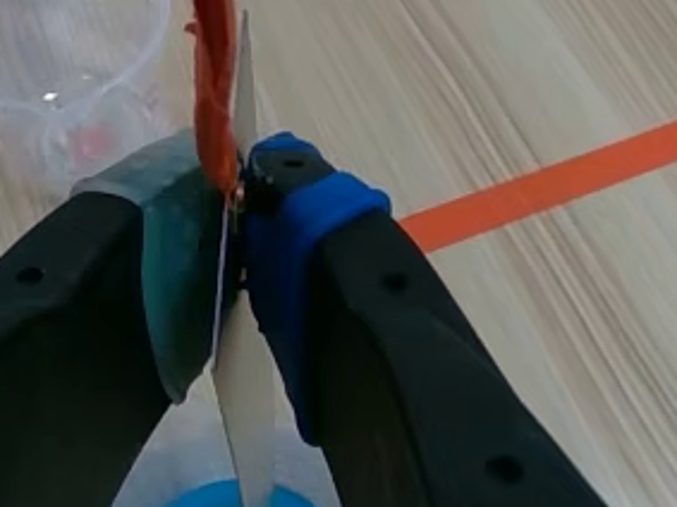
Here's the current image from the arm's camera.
Q1. Check whether the distance from the camera to the point at 245,190 exceeds 5.3 centimetres.
A. Yes
B. No
A1. A

Q2. checking depth order, the point at 29,395 or the point at 194,422 nearer the camera?
A. the point at 29,395
B. the point at 194,422
A2. A

Q3. depth of the point at 625,460
A. 71.5 centimetres
B. 37.8 centimetres
C. 135.2 centimetres
A3. B

Q4. Roughly how far is the point at 625,460 from the point at 194,422 in the actual scene?
A. 17.0 centimetres
B. 31.4 centimetres
A4. A

Q5. how far away is the point at 489,412 from the camera in this shot
A. 7.4 centimetres
B. 4.7 centimetres
A5. A

Q6. Checking: how far is the point at 582,290 from my camera right now?
A. 67.2 centimetres
B. 41.0 centimetres
C. 110.1 centimetres
D. 25.1 centimetres
A6. B

Q7. Q: distance between the point at 295,333 and the point at 29,395?
A. 1.9 centimetres
B. 3.4 centimetres
A7. B

